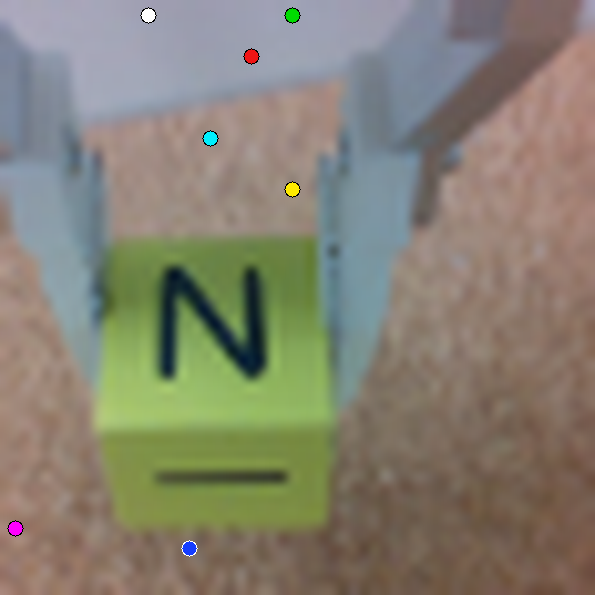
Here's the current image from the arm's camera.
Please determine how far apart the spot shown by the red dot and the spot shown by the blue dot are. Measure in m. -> about 0.16 m
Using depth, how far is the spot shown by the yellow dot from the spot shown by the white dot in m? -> about 0.07 m
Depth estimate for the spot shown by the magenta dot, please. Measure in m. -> about 0.27 m
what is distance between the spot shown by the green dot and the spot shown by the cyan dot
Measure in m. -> about 0.05 m
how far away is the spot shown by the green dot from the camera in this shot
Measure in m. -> about 0.33 m
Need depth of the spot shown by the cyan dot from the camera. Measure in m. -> about 0.34 m
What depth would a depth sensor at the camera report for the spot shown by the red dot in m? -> about 0.34 m
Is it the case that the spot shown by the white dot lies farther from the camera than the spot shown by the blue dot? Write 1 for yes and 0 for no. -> 1
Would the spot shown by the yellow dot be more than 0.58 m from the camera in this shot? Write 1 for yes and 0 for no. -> 0
